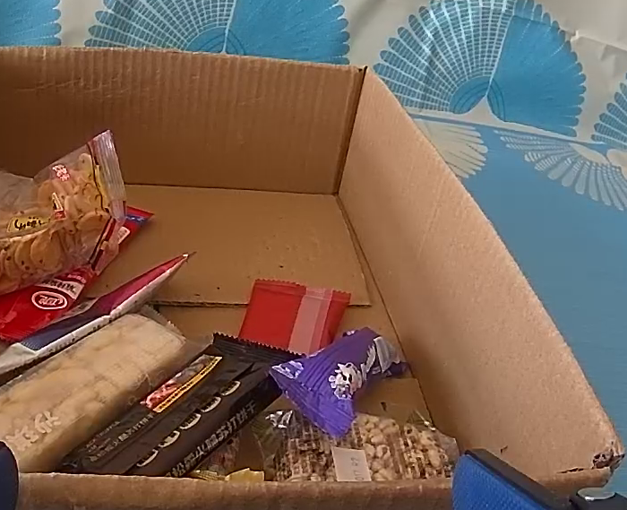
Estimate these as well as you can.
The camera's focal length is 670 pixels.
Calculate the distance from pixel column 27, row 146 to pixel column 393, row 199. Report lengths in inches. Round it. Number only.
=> 10
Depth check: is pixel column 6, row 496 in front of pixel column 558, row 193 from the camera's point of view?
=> yes
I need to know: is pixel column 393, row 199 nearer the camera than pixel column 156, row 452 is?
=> no
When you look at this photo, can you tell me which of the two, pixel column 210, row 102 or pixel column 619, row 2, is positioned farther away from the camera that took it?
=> pixel column 619, row 2
